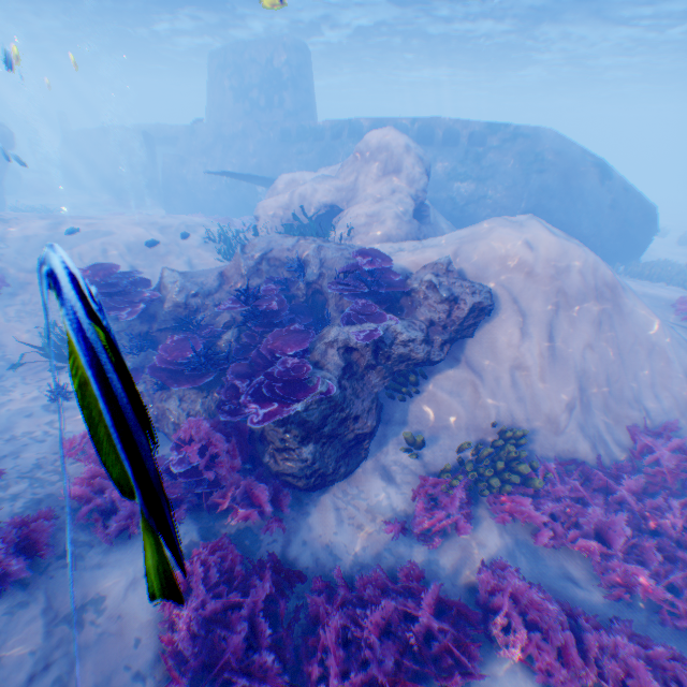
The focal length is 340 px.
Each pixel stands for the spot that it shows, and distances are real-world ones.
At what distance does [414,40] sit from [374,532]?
35747 mm

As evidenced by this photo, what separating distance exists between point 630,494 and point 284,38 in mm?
28408

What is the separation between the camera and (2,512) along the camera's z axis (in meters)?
4.89

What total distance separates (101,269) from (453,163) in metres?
16.2

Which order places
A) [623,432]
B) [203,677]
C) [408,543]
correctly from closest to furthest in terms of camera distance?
[203,677], [408,543], [623,432]

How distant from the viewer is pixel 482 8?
67.5 feet

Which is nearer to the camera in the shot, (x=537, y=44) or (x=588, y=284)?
(x=588, y=284)

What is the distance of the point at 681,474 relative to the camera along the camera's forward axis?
21.7 ft

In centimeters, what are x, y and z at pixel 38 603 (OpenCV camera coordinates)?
(-356, 304, 401)

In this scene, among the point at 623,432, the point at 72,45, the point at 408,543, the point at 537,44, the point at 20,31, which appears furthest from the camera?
the point at 72,45

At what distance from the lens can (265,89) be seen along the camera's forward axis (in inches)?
917

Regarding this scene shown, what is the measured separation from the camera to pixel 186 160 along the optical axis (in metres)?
24.9

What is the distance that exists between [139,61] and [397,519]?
2329 inches

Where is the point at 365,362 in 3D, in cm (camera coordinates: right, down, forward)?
(42, 36, 651)

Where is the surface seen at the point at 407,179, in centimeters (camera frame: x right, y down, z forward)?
(227, -581, 1219)

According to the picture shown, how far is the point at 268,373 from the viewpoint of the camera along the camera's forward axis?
5.79 meters

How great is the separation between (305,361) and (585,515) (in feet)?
18.0

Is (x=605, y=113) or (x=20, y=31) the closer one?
(x=20, y=31)

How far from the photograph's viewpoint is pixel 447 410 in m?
7.34

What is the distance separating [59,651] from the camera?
3.71m

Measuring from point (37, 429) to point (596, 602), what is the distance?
10378 mm

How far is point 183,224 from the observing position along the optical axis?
14828 millimetres

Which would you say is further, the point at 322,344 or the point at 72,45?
the point at 72,45
